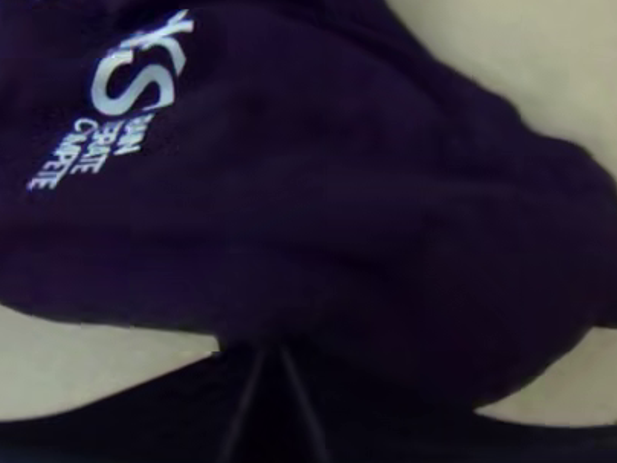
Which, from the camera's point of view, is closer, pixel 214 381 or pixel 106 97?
pixel 214 381

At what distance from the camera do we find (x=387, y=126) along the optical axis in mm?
159

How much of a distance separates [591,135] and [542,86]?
0.031 metres

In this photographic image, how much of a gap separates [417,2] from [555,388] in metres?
0.181

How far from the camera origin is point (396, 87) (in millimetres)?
163

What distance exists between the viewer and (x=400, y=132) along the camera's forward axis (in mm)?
160

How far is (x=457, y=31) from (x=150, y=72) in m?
0.142

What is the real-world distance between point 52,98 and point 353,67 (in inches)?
3.76

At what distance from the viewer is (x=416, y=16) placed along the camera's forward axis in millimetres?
223

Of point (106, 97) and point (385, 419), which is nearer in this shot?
point (385, 419)

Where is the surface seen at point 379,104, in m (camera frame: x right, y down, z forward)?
(0.022, -0.039, 0.160)

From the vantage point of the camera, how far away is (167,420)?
5.5 cm

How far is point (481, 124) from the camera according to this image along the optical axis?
17.2cm

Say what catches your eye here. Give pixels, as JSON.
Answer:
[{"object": "shirt", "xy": [339, 200]}]

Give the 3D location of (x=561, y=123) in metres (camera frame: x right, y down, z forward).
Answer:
(0.112, -0.047, 0.210)

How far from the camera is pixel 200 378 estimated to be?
0.244 feet

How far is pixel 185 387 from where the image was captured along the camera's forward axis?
69 mm
